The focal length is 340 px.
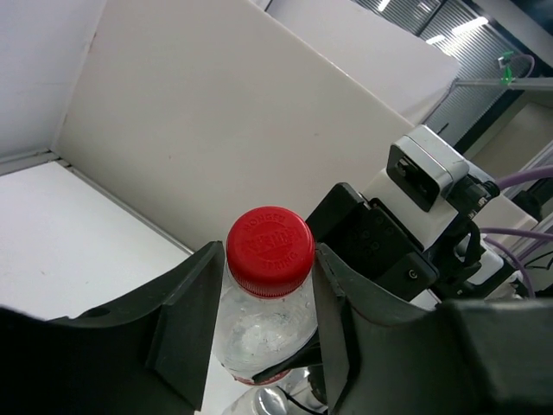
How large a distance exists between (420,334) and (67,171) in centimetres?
92.7

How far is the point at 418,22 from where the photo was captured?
112.42 inches

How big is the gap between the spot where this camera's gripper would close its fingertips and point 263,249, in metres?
0.03

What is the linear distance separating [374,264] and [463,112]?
3.51 meters

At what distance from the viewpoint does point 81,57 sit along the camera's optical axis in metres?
0.77

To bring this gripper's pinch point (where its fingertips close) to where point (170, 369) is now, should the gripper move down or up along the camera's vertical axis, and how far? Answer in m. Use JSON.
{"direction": "down", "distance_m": 0.020}

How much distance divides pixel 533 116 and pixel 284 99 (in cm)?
336.1

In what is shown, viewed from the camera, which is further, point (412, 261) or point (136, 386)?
point (412, 261)

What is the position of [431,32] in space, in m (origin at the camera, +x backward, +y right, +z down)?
(-2.881, 1.305, -1.507)

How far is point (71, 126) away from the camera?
861 millimetres

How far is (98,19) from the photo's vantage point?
748 mm

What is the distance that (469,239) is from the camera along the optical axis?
336 mm

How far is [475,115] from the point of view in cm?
317.3

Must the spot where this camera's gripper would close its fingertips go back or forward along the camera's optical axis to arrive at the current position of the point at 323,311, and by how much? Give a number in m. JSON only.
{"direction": "back", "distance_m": 0.040}

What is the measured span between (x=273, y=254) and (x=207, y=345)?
0.04 meters

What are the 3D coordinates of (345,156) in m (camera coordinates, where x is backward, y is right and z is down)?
(-0.794, 0.153, -0.121)

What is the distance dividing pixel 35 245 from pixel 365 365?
0.70 metres

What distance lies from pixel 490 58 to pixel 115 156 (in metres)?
3.25

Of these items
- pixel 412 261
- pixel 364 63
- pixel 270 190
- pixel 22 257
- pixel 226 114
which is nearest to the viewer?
pixel 412 261

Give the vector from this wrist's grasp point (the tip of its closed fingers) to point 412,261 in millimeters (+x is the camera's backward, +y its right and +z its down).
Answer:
(-56, 88, 14)

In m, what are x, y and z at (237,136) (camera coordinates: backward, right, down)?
(-0.813, -0.102, -0.172)

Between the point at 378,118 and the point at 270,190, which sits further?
the point at 270,190

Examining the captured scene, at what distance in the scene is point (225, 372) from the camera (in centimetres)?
63.5

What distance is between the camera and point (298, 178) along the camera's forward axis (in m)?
0.83

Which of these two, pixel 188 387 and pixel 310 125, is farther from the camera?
pixel 310 125

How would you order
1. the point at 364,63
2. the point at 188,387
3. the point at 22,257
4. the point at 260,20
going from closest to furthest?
1. the point at 188,387
2. the point at 22,257
3. the point at 260,20
4. the point at 364,63

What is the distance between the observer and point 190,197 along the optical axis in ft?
2.91
